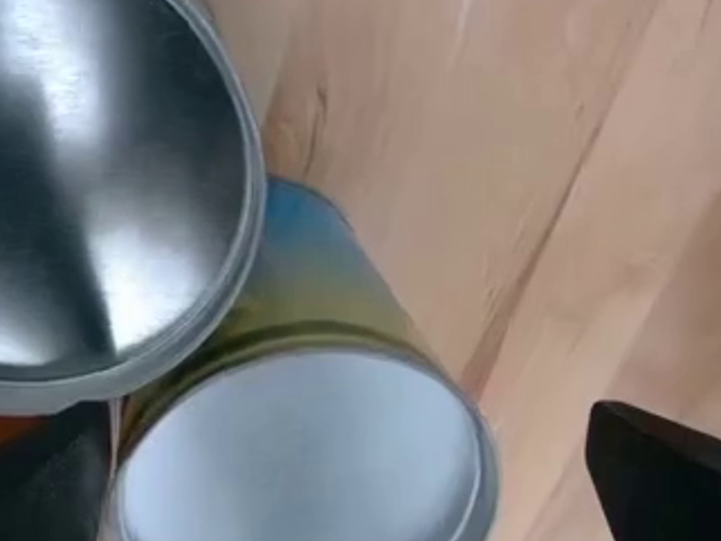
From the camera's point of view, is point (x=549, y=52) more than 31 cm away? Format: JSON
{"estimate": false}
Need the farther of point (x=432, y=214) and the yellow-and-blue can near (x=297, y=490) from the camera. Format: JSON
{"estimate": "point (x=432, y=214)"}
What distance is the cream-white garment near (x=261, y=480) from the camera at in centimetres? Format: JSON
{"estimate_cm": null}
